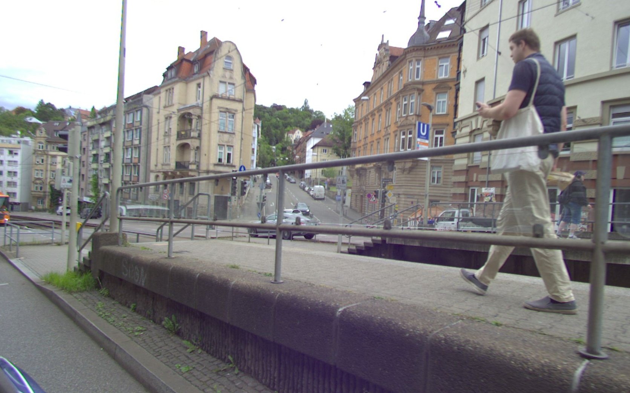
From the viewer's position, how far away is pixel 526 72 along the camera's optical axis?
7.21ft

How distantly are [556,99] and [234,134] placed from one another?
42.8 meters

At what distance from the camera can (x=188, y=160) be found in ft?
152

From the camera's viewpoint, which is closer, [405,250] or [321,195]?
[405,250]

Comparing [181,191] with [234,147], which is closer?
[234,147]

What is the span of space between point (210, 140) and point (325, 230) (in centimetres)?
2757

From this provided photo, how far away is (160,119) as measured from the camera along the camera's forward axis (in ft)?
166

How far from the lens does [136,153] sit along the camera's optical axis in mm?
59935

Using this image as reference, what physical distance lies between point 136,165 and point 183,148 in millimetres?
15604

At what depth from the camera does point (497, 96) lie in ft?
7.92

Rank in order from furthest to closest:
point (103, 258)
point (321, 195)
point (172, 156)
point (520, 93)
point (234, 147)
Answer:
point (321, 195), point (172, 156), point (234, 147), point (103, 258), point (520, 93)

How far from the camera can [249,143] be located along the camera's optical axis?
49547 millimetres

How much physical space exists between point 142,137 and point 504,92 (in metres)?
61.5

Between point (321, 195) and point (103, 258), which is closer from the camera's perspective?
point (103, 258)

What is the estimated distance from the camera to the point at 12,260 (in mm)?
10409

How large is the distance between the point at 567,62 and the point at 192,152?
1751 inches

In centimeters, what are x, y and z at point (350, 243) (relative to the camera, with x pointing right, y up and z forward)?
(148, -195, 1582)

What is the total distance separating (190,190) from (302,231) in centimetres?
3124

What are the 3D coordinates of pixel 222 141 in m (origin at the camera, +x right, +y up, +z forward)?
(-10.36, 6.00, 42.71)

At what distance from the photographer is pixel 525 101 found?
215 centimetres

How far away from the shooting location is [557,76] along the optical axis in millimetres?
2112

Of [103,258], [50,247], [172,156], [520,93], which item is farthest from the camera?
[172,156]

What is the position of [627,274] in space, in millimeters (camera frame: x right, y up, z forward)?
(6664, -1613, 7802)
